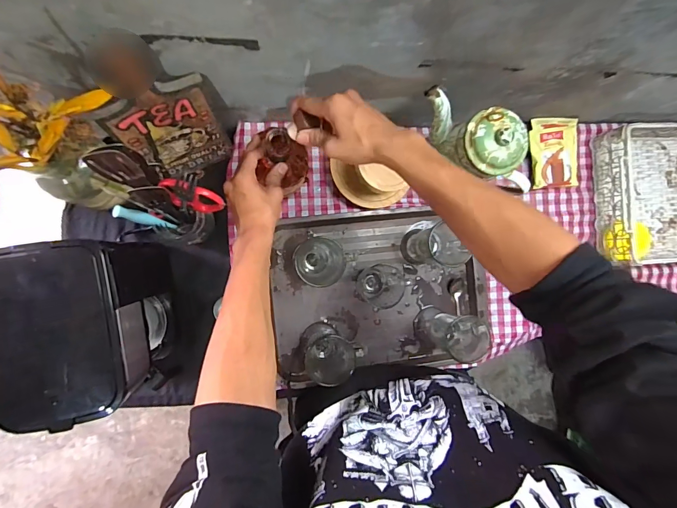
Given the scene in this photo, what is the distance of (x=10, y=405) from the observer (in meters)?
0.381

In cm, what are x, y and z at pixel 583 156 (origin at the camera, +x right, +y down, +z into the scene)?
(47.5, -18.9, 72.4)

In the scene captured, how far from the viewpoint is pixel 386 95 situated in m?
0.547

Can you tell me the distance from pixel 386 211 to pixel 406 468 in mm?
464

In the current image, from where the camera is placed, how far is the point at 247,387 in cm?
34.2

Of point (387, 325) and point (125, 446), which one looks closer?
point (387, 325)

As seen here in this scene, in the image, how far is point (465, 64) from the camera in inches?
19.54

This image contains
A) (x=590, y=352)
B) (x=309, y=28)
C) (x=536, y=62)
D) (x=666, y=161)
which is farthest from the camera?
(x=666, y=161)

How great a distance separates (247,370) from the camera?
352 millimetres

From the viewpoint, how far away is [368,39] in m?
0.421

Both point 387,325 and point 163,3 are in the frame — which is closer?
point 163,3

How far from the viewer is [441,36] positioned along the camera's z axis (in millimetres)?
426

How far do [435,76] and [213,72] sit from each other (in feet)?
0.975

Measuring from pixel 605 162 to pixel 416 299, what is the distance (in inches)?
17.18

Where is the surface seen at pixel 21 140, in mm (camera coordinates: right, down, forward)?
(-361, -129, 426)

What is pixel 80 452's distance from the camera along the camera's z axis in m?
1.200

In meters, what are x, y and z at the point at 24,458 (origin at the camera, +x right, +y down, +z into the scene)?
(-0.968, 0.632, 1.156)

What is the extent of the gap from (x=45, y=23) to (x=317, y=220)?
0.437 m

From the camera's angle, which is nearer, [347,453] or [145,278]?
[347,453]

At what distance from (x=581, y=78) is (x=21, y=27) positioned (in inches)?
27.10

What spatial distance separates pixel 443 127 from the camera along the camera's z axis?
1.897 ft

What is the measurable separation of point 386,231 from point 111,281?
1.500ft

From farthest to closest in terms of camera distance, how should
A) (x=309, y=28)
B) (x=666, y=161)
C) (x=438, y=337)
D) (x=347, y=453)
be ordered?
(x=666, y=161) → (x=438, y=337) → (x=309, y=28) → (x=347, y=453)
